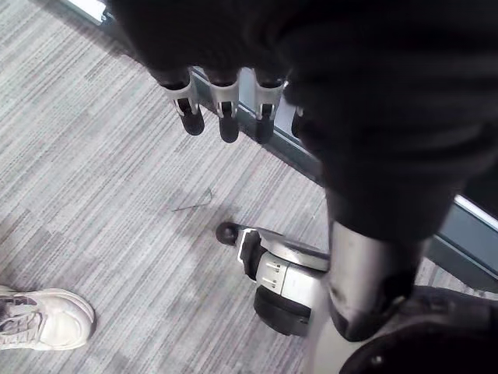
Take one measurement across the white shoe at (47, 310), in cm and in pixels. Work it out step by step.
Actual size ≈ 11.9 cm
Edges: (46, 350), (48, 289)
Size in the image = sqrt((48 - 46)^2 + (350 - 289)^2) = 61 px
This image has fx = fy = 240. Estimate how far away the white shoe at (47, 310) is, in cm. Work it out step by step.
Depth = focal length * actual size / size in the image = 240 * 11.9 / 61 = 46.8 cm
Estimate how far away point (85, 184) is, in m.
0.560
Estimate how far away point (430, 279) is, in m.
0.582
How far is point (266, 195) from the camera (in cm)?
59.5
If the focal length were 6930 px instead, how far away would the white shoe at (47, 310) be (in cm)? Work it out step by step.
Depth = focal length * actual size / size in the image = 6930 * 11.9 / 61 = 1351.9 cm
